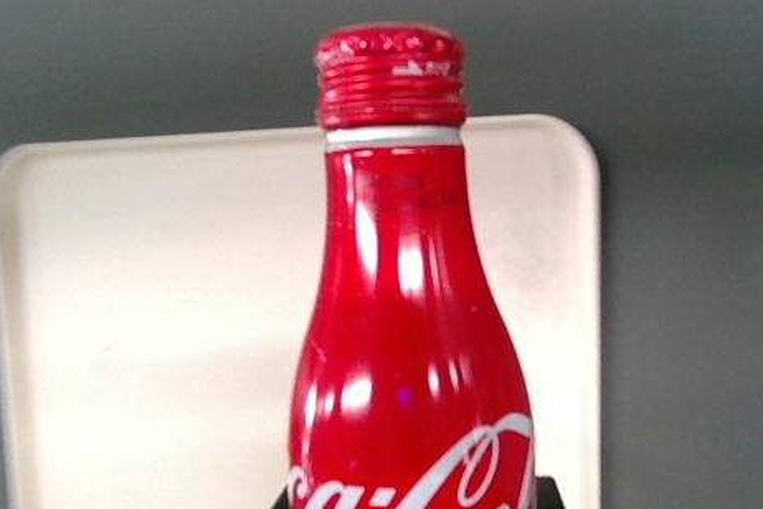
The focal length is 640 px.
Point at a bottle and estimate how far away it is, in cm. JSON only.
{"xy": [412, 481], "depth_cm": 10.5}
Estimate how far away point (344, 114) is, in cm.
10.6
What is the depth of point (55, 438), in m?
0.408
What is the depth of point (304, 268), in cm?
37.0
